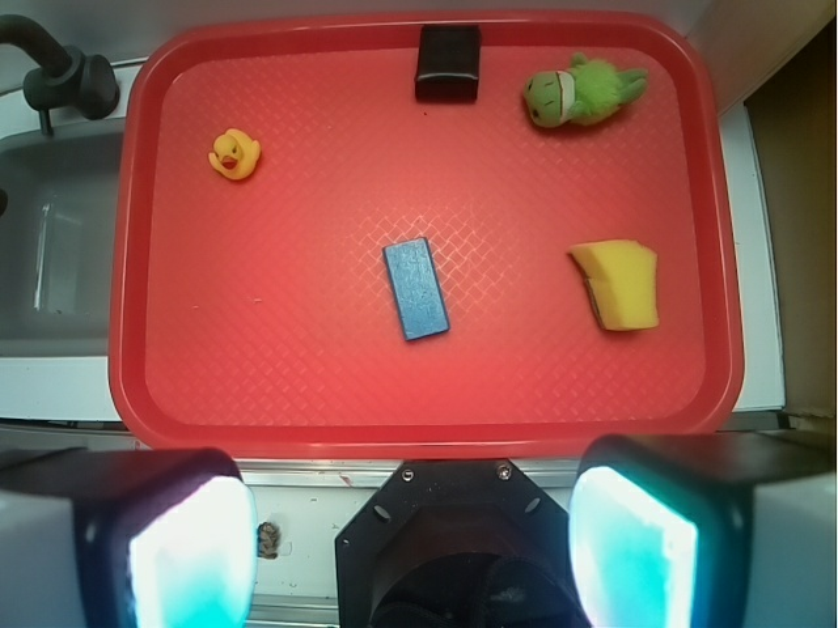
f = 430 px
what depth is the blue block at
Measure in mm. Digits only. 282
Tell me how wide the blue block is. Measure in mm. Digits only. 30
how long the blue block is? Measure in mm. Digits only. 63
